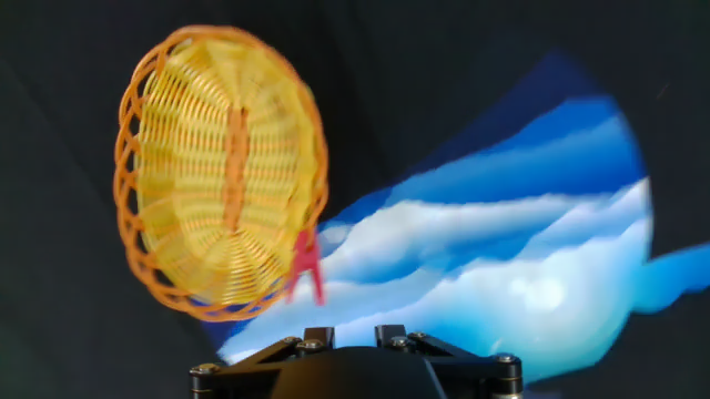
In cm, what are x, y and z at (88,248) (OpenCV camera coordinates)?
(-23.1, 3.6, 42.9)

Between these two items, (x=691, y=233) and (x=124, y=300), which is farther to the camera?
(x=124, y=300)

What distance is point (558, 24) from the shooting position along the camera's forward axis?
1.055 feet

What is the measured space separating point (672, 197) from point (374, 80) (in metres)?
0.225

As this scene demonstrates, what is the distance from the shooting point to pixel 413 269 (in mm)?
400

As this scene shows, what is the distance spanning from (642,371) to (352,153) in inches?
11.58

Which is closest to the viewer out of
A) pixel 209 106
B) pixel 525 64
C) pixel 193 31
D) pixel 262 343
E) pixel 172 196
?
pixel 193 31

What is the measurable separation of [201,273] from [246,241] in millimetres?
44

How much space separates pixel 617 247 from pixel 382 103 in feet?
0.668

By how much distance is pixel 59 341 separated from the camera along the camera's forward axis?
46.8 centimetres

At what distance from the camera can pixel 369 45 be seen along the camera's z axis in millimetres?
341

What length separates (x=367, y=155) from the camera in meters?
0.370

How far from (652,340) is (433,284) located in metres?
0.177

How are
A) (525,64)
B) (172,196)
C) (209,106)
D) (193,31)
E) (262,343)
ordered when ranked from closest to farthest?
(193,31) < (525,64) < (209,106) < (172,196) < (262,343)

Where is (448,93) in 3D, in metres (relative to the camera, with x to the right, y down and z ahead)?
(0.062, -0.078, 0.346)

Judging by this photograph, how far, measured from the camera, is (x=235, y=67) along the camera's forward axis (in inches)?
13.45

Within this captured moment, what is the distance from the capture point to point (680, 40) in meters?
0.316

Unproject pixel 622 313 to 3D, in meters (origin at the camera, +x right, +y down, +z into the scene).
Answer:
(0.204, 0.083, 0.390)

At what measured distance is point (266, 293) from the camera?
385 mm

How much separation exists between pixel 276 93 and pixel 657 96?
25.4 centimetres

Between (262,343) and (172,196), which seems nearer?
(172,196)

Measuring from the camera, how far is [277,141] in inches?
14.34

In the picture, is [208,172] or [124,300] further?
[124,300]
